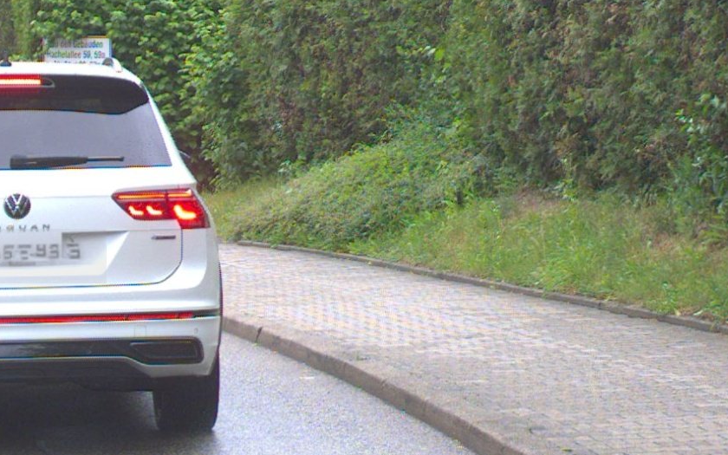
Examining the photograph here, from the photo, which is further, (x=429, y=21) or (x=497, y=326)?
(x=429, y=21)

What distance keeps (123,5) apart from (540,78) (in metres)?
14.3

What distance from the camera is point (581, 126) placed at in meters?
21.9

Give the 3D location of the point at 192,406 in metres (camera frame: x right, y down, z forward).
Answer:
(-0.71, 0.74, 12.34)

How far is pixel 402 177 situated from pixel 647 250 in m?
6.38

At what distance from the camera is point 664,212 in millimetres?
19959

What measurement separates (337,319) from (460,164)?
702cm

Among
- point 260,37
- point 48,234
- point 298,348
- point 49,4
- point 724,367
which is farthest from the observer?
point 49,4

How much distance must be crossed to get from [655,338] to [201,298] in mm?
4862

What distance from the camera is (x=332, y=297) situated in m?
19.9

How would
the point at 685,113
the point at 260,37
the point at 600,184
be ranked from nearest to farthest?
the point at 685,113 < the point at 600,184 < the point at 260,37

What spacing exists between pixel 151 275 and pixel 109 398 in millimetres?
787

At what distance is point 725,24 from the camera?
18.3 metres

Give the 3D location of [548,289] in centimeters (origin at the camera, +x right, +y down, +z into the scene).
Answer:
(123, 41, 1981)

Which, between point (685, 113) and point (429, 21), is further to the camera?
point (429, 21)

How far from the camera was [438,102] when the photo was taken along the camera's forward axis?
2775 cm

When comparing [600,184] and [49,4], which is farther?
[49,4]

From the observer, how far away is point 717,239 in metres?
18.5

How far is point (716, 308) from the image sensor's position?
56.0ft

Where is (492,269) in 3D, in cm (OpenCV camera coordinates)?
(93, 30, 2146)

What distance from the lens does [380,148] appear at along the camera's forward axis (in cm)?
2645

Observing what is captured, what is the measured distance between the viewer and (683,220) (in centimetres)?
1939

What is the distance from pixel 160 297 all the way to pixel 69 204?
54 centimetres
